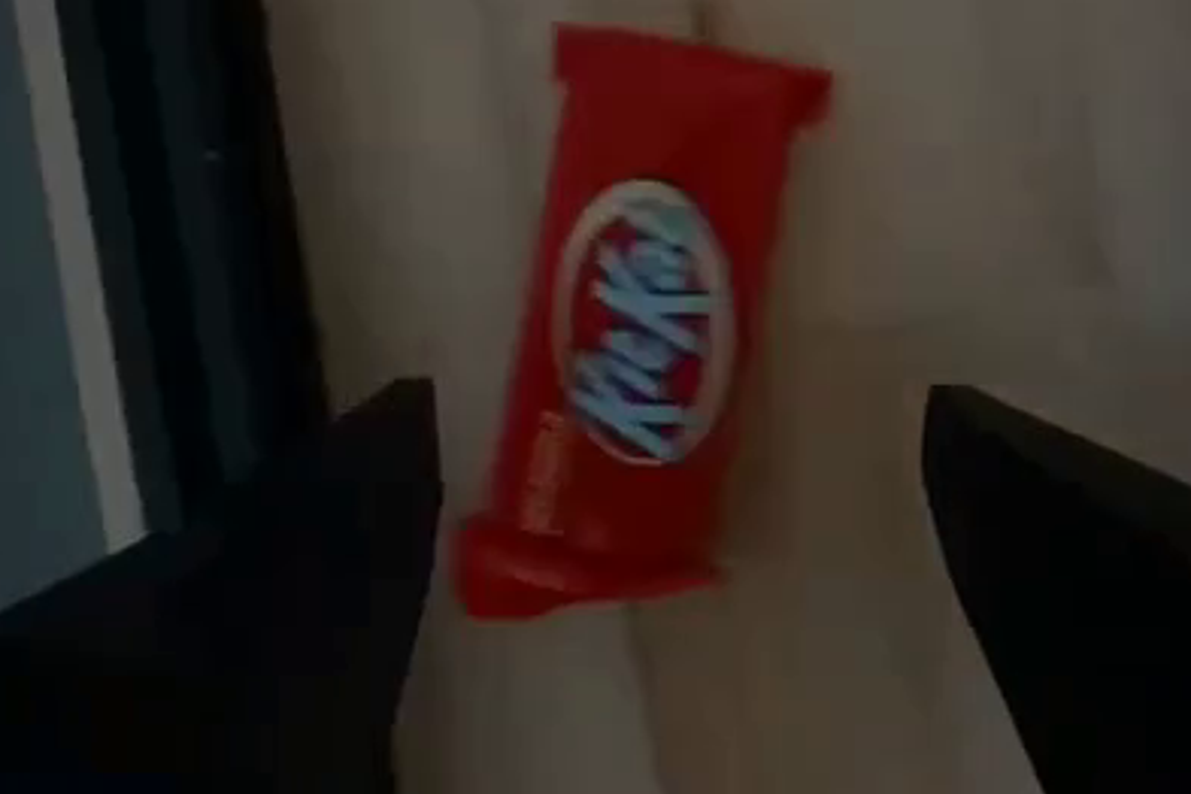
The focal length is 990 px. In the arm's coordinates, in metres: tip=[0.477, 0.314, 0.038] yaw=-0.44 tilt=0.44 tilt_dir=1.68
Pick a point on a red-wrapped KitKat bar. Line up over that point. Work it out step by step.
Red-wrapped KitKat bar: pixel (628, 325)
Spot straight below the gripper: (724, 419)
Offset right in the image ≈ -0.011 m
Offset up in the image ≈ 0.011 m
Image right, in the arm's axes = (cos(yaw), sin(yaw)) = (cos(-0.44), sin(-0.44)) = (0.905, -0.426)
Image up, in the arm's axes = (-sin(yaw), cos(yaw)) = (0.426, 0.905)
Move = offset right × image right + offset up × image up = -0.011 × (0.905, -0.426) + 0.011 × (0.426, 0.905) = (-0.005, 0.015) m
Goal = tip + move = (0.477, 0.314) + (-0.005, 0.015) = (0.472, 0.329) m
Distance to move = √((-0.005)² + 0.015²) = 0.016 m
Lined up before moving (within 0.02 m)? 0.016 < 0.02, so yes
